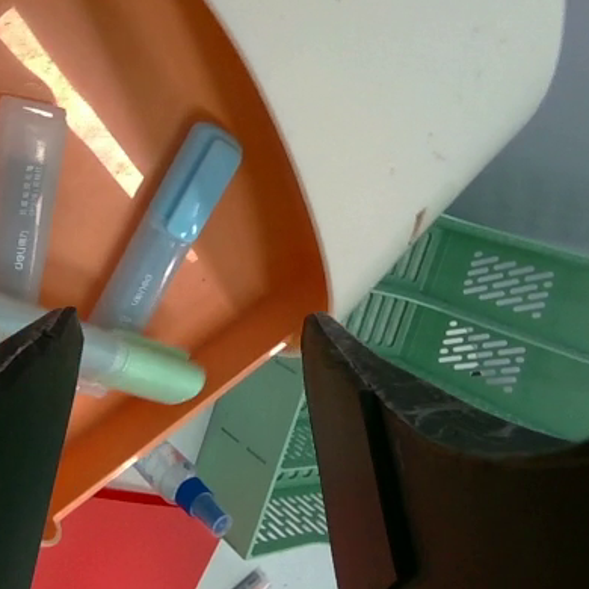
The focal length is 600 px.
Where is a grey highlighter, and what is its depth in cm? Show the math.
Location: (18, 198)
Edge pixels: (3, 292), (34, 101)
Size in the image = sqrt((34 - 3)**2 + (292 - 101)**2) = 193 px
Physical size ~ 6.3 cm
Distance = focal length * physical size / size in the image = 600 * 6.3 / 193 = 19.6 cm
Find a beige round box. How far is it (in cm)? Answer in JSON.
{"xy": [403, 55], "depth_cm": 19.5}
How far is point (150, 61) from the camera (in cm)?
21.1
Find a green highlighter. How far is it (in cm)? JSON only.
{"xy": [139, 369], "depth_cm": 21.2}
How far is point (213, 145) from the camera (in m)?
0.226
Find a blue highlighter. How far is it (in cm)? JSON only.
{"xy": [171, 228], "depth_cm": 22.8}
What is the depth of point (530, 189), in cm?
54.1
